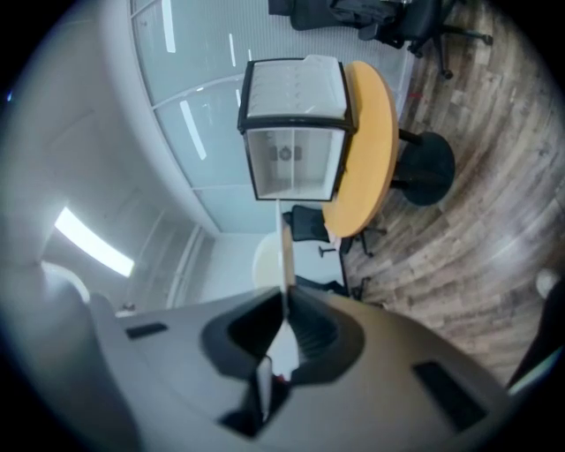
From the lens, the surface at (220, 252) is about 8 feet away.
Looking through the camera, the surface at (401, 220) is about 3 feet away.
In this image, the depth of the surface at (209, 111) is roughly 3 feet.
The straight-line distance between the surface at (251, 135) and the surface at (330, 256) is 7 feet.
